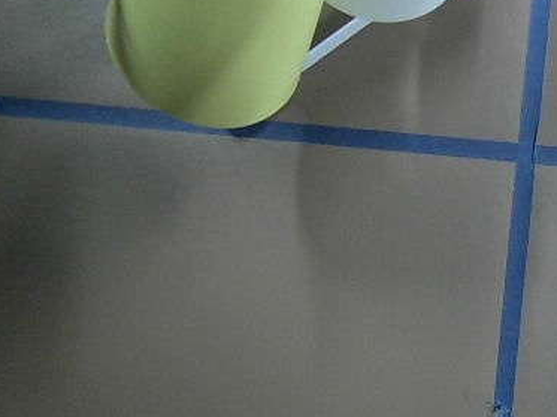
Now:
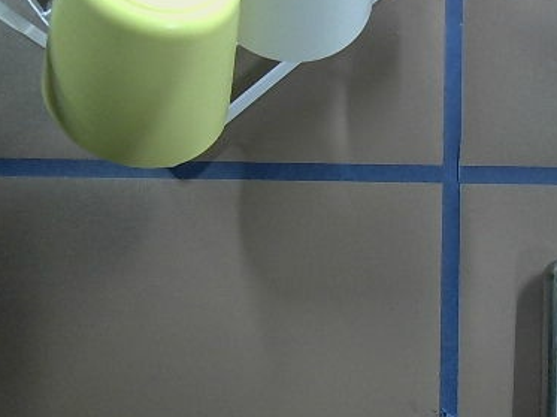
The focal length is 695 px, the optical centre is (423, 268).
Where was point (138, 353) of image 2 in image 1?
[182, 318]
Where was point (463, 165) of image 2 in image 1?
[540, 144]
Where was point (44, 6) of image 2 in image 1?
out of view
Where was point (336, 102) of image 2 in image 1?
[409, 66]
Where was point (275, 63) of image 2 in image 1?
[348, 19]
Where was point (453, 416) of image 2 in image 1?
[508, 409]
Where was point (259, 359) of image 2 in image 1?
[308, 334]
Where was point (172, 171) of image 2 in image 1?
[234, 129]
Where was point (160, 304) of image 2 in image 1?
[208, 268]
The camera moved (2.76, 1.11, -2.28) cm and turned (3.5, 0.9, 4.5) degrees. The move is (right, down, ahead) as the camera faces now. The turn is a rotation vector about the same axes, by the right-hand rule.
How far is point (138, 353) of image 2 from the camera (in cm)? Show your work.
Match in image 1: (182, 318)
Lens distortion: small
With the camera's turn undone = (182, 318) rotated by (-3.5, -0.9, -4.5) degrees = (174, 381)
Parallax in x = 174 - 138 = 36 px
Pixels from centre = 174 - 423 = -249 px
Depth = (focal length * move right - pixels from centre * move ahead) / parallax = (695 * 2.76 - (-249) * (-2.28)) / 36 = (1918.2 - 567.72) / 36 = 1350.48 / 36 = 37.5 cm
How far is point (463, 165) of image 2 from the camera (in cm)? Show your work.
Match in image 1: (540, 144)
Lens distortion: small
With the camera's turn undone = (540, 144) rotated by (-3.5, -0.9, -4.5) degrees = (519, 179)
Parallax in x = 519 - 463 = 56 px
Pixels from centre = 519 - 423 = 96 px
Depth = (focal length * move right - pixels from centre * move ahead) / parallax = (695 * 2.76 - 96 * (-2.28)) / 56 = (1918.2 - (-218.88)) / 56 = 2137.08 / 56 = 38.2 cm
